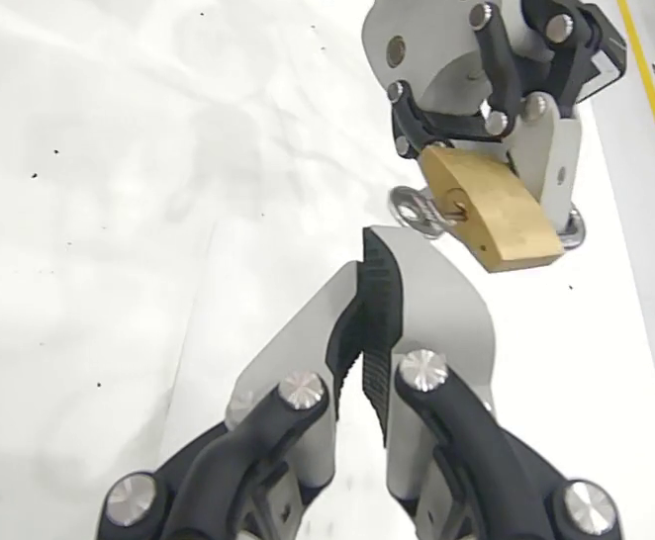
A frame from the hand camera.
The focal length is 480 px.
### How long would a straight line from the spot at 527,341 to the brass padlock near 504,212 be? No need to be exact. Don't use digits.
Two hundred seventy-seven millimetres

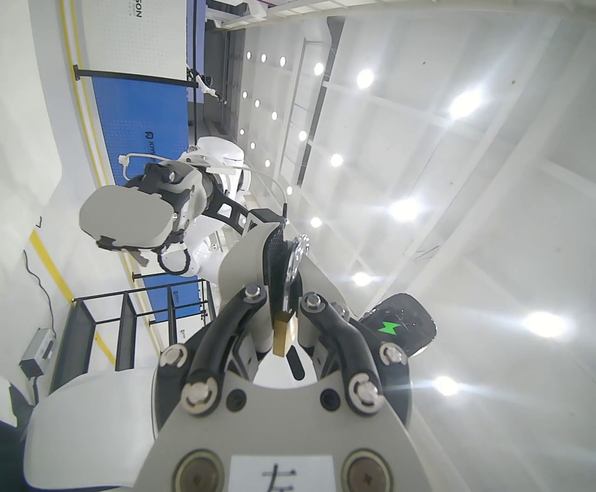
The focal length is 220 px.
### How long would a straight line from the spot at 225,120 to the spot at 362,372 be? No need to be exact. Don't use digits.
Ten thousand five hundred sixty-eight millimetres

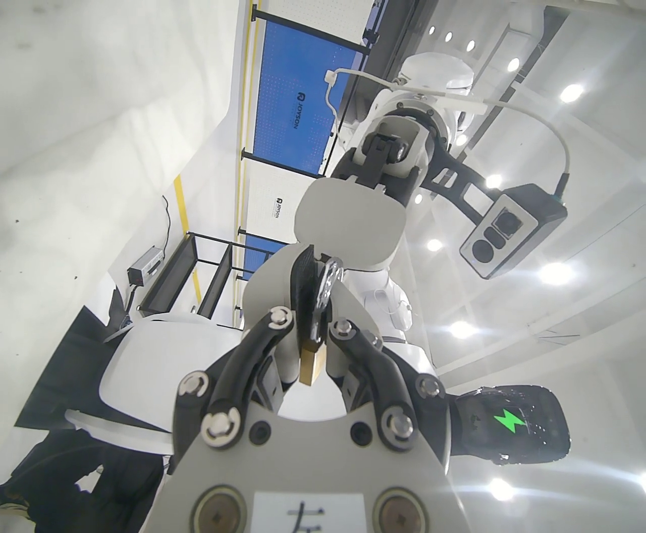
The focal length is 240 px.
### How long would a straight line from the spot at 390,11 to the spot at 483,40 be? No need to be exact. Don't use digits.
Two thousand nine hundred sixty-three millimetres

